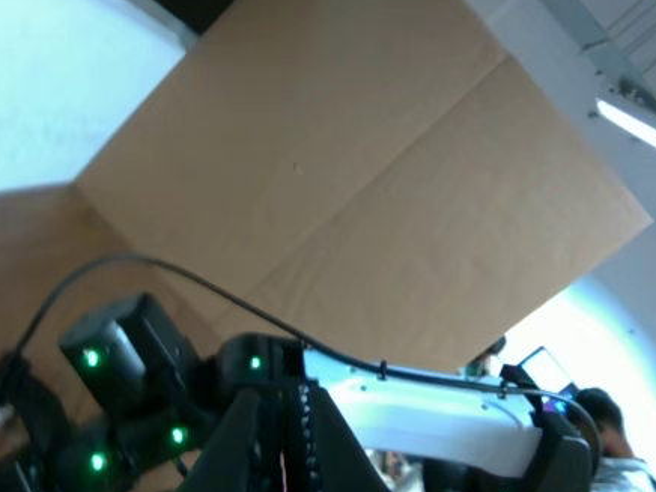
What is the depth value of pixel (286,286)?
98.9 centimetres
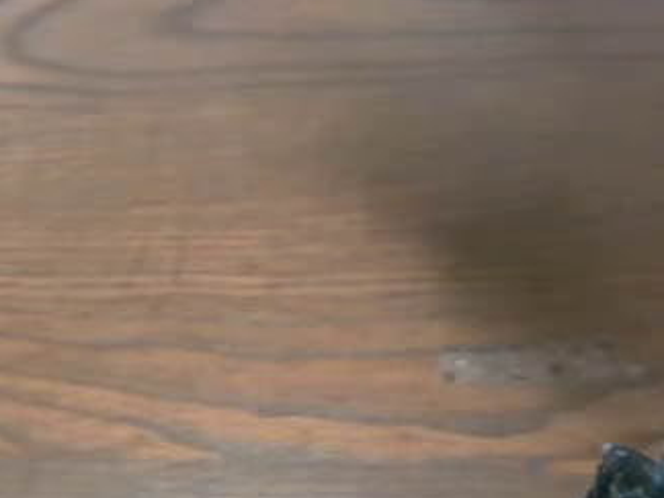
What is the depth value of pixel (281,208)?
33.7 centimetres
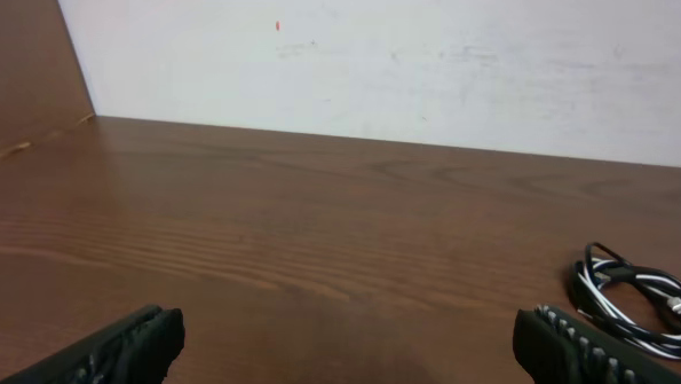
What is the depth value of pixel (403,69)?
55.4 centimetres
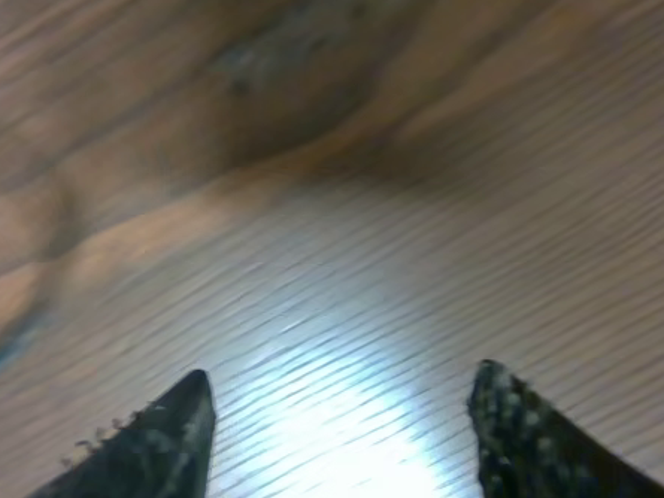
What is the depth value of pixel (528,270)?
16.6 centimetres
